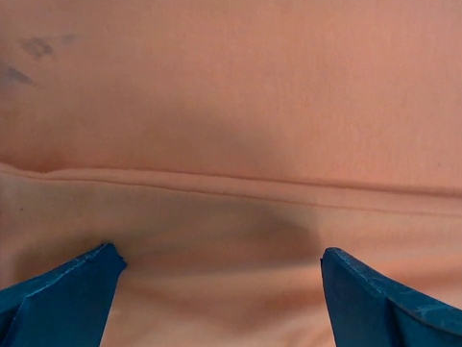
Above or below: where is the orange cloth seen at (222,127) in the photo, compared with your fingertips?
In the photo, the orange cloth seen at (222,127) is above the fingertips.
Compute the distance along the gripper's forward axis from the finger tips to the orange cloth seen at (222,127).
The orange cloth seen at (222,127) is 33 millimetres ahead.
